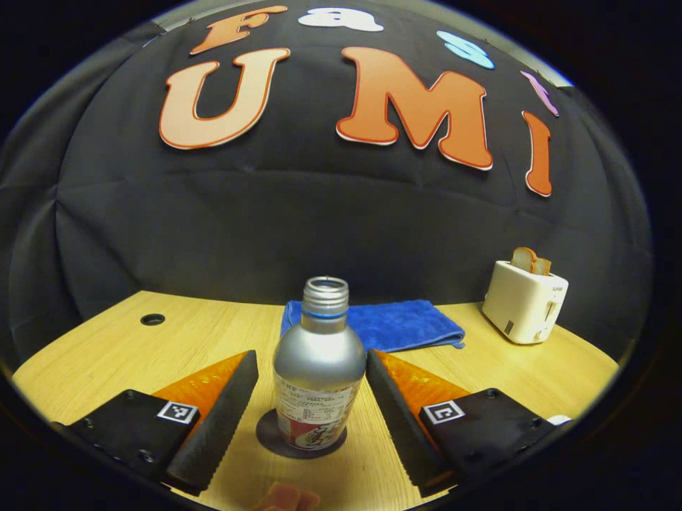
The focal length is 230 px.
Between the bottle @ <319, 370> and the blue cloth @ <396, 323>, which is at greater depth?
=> the blue cloth
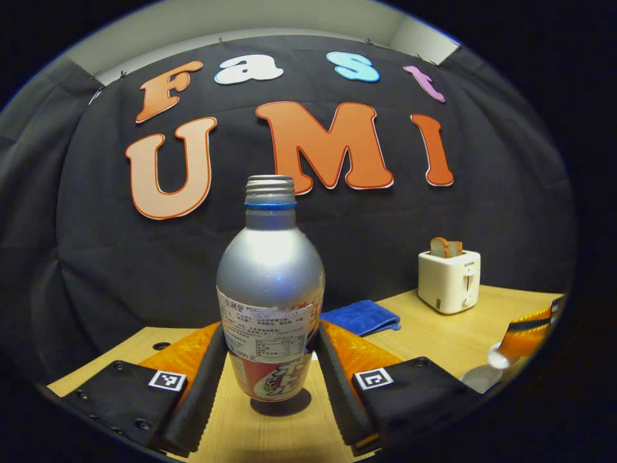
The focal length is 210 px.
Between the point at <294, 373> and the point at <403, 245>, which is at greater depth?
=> the point at <403, 245>
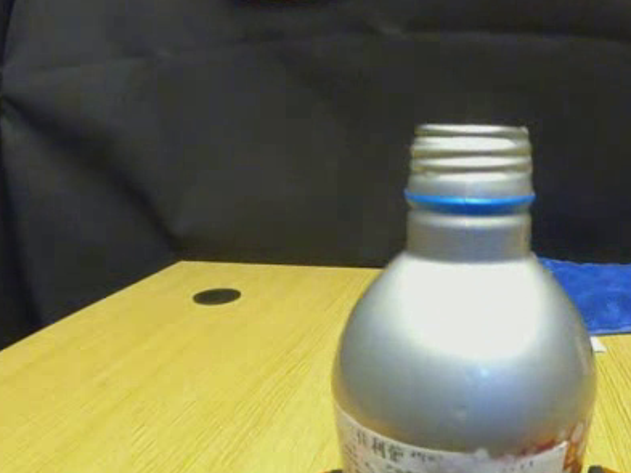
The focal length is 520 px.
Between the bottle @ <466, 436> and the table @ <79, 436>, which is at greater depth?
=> the table
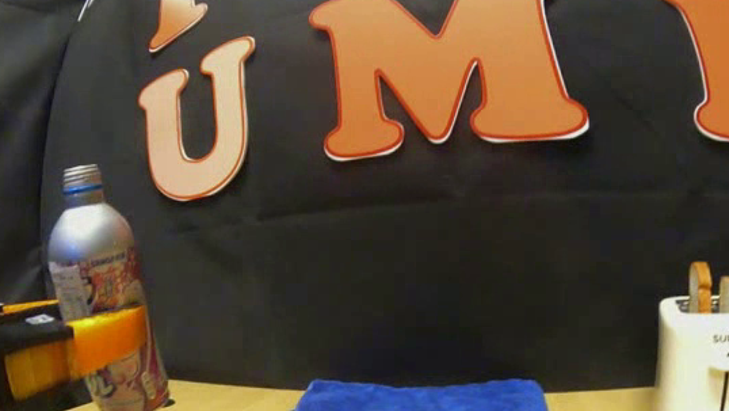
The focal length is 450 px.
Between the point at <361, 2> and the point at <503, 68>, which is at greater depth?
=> the point at <361, 2>
